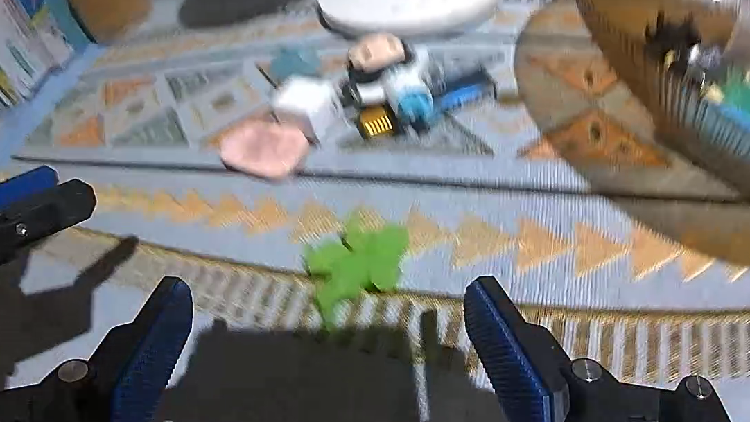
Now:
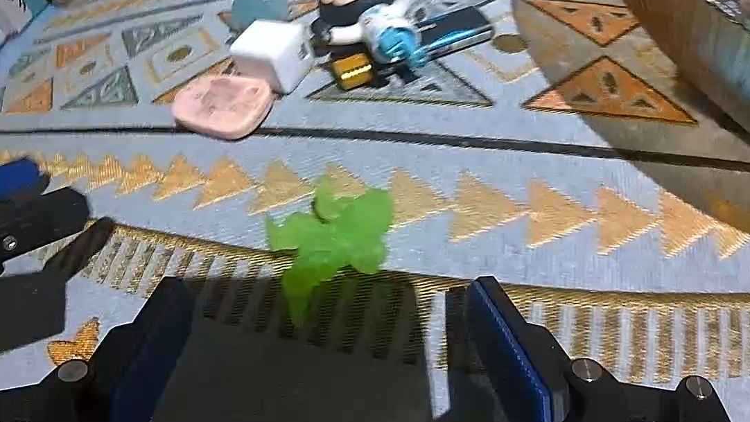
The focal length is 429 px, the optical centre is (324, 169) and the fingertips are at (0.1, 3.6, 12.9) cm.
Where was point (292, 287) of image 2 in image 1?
[324, 301]
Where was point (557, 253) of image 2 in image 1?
[540, 276]
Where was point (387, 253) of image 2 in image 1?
[401, 274]
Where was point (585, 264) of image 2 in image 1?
[563, 285]
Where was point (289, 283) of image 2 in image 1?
[322, 298]
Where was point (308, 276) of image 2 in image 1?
[337, 293]
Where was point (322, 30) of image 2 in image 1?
[351, 89]
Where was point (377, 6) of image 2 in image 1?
[398, 67]
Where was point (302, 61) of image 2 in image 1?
[334, 115]
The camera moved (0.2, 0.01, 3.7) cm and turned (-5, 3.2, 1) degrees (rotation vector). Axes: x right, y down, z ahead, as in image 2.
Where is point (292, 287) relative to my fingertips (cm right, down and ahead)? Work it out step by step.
In image 1: (324, 301)
Lens distortion: too large to triangulate
Depth by eye ≈ 14.4 cm
Right of the camera = (x − centre x) × depth / focal length = (292 − 324) × 14.4 / 429 = -1.1 cm
Down from the camera = (y − centre y) × depth / focal length = (287 − 169) × 14.4 / 429 = 4.0 cm
Offset = (right, down, depth) − fingertips = (-1.1, 4.0, 14.4) − (0.1, 3.6, 12.9) = (-1.2, 0.4, 1.5) cm
Is that point where the fingertips would close? maybe
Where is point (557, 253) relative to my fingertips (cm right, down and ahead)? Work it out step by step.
In image 1: (540, 276)
Lens distortion: significant, but it mostly cancels in the depth
With the camera's turn undone = (540, 276) rotated by (5, -3.2, -1) degrees = (509, 231)
Disparity in x = 509 − 557 = -48 px
Pixels from centre = 509 − 324 = 185 px
Depth = (focal length × move right − pixels from centre × move ahead) / disparity = (429 × 0.2 − 185 × 3.7) / (-48) = (85.8 − 684.5) / (-48) = -598.7 / (-48) = 12.5 cm
Right of the camera ≈ 7.7 cm
Down from the camera ≈ 2.8 cm
Offset = (right, down, depth) − fingertips = (7.7, 2.8, 12.5) − (0.1, 3.6, 12.9) = (7.6, -0.8, -0.4) cm
Is that point where the fingertips would close? no
